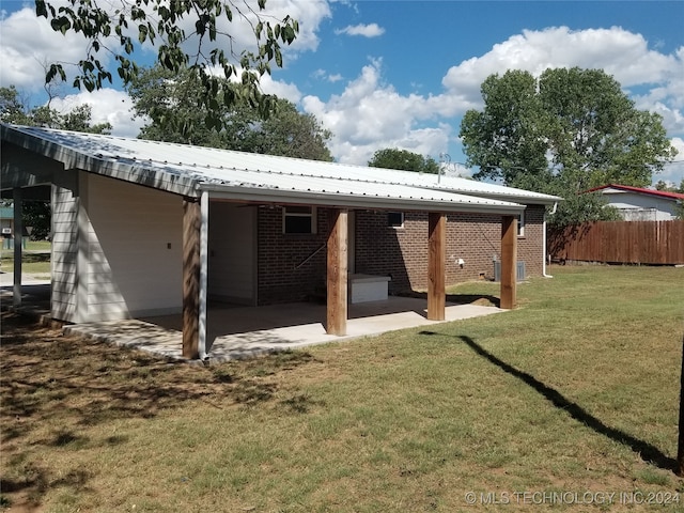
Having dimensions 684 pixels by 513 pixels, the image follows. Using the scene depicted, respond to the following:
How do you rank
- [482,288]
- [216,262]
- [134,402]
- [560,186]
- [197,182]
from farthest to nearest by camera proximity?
[560,186], [482,288], [216,262], [197,182], [134,402]

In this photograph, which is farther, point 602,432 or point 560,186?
point 560,186

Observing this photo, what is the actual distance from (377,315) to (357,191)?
9.71 ft

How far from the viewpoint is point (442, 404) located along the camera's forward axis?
19.0ft

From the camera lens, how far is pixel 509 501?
381 cm

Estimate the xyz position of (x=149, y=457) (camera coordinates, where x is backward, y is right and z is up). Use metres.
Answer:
(-4.50, -1.46, -1.53)

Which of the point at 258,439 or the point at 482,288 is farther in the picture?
the point at 482,288

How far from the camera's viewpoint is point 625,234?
26.2 metres

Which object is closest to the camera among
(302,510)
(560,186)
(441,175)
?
(302,510)

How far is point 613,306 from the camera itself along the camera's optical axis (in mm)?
12602

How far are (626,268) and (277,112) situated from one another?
22602 mm

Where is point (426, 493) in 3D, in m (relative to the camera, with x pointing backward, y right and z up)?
(-3.91, 0.56, -1.56)

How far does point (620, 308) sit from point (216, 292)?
28.9 feet

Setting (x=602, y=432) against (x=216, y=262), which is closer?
(x=602, y=432)

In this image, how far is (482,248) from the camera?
19500 millimetres

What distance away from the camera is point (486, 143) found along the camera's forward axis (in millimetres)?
51000

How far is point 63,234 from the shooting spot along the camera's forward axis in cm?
1057

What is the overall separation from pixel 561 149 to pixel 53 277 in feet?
135

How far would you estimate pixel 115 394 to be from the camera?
20.2 ft

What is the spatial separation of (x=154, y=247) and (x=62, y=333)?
7.53 feet

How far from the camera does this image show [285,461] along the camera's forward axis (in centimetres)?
445

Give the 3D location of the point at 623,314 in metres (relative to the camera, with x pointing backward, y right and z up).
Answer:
(-11.34, 5.37, -1.11)

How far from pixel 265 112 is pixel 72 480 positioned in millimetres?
3219
